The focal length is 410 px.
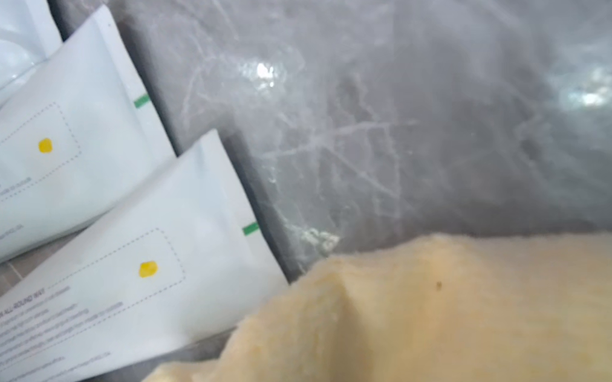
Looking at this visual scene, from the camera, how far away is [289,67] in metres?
0.10

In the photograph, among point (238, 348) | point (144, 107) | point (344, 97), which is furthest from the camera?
point (144, 107)

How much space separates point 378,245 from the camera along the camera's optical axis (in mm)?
97

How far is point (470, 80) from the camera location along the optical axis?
3.37 inches

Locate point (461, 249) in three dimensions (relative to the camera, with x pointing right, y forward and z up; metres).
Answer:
(0.030, 0.080, -0.011)

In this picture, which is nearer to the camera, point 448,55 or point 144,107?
point 448,55

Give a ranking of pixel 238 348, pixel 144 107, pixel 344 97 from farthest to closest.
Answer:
pixel 144 107 > pixel 344 97 > pixel 238 348

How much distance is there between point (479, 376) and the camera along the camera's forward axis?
0.07m

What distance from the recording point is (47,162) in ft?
0.41

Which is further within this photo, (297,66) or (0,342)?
(0,342)

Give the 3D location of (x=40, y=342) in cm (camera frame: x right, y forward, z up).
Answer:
(-8.6, 12.3, -4.5)

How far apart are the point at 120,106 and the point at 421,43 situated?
84 mm

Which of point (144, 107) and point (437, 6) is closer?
point (437, 6)

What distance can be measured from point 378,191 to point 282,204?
26mm

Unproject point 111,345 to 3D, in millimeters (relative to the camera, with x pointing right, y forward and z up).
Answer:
(-60, 118, -44)

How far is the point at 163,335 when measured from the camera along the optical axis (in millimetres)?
118

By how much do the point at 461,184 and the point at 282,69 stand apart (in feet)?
0.16

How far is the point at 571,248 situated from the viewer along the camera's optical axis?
78 mm

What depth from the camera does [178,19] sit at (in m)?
0.11

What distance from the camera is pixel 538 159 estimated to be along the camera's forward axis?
3.23 inches

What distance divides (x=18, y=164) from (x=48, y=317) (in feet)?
0.15

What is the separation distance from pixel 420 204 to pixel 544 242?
24 millimetres

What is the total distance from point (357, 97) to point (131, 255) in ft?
0.25
